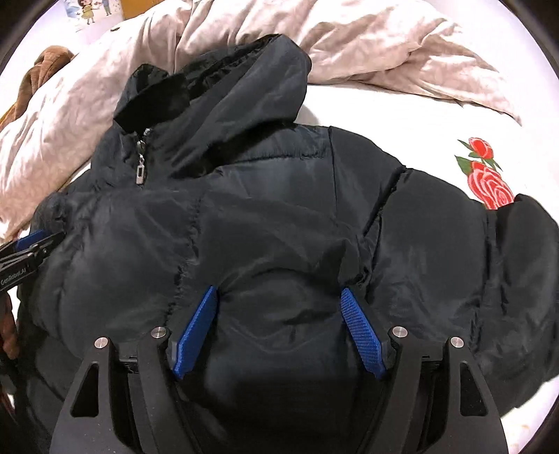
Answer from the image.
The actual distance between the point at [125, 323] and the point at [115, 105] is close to 37 cm.
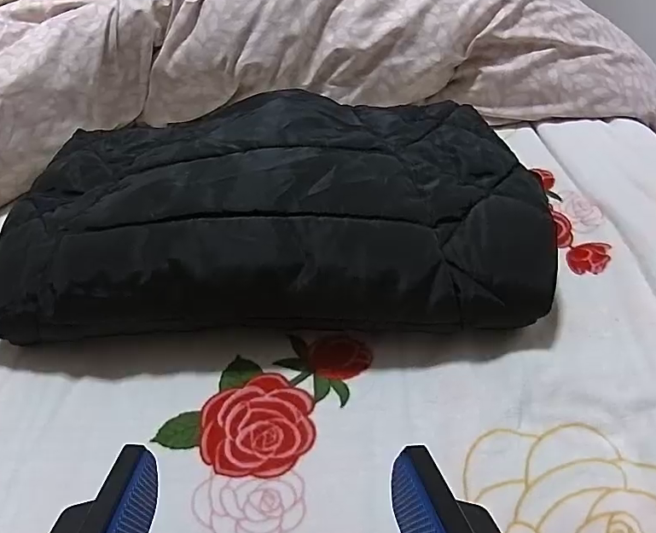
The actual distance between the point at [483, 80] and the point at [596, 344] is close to 40 cm.
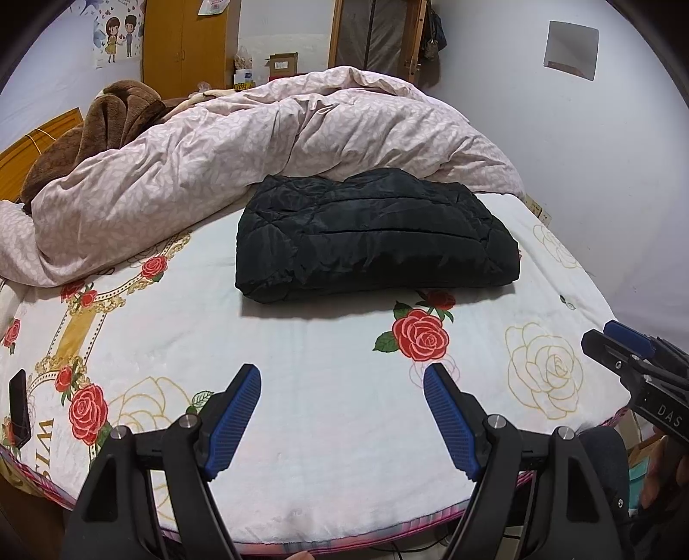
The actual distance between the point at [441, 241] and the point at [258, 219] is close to 28 cm.
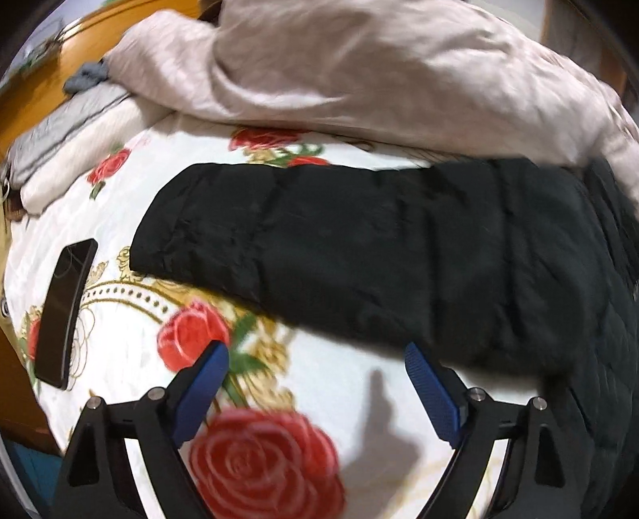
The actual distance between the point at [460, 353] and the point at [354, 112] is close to 25 cm.
